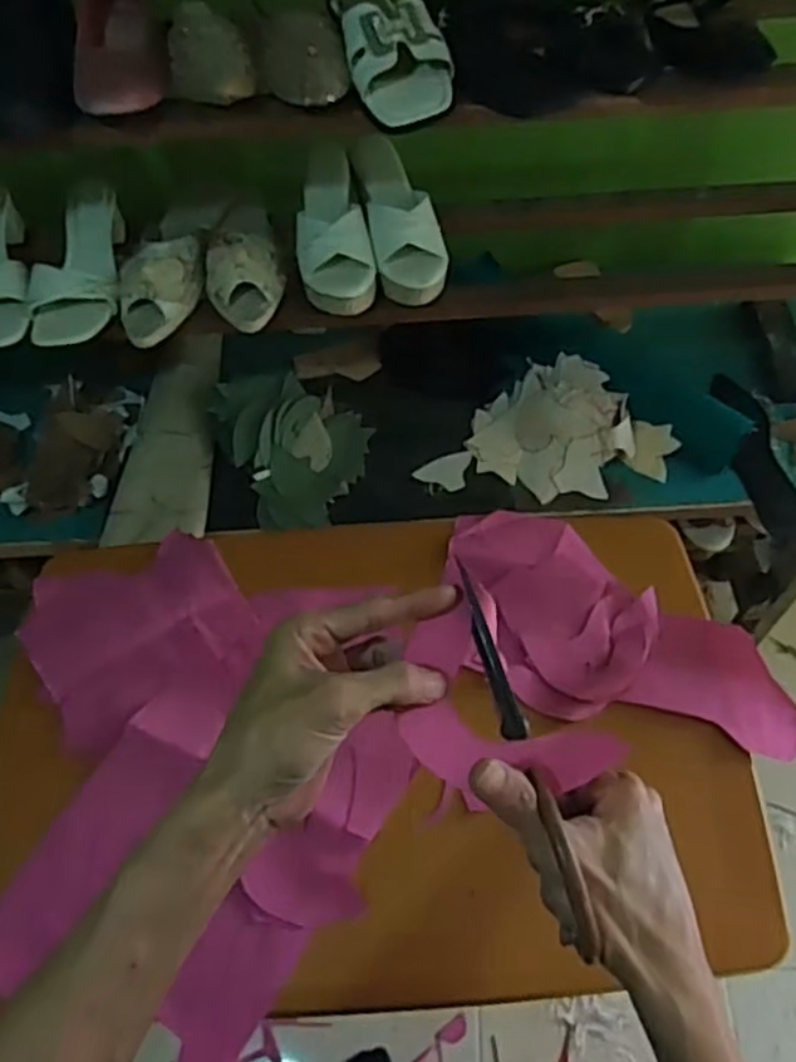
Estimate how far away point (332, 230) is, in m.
0.91
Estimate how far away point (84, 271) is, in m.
0.92
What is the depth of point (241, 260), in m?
0.92
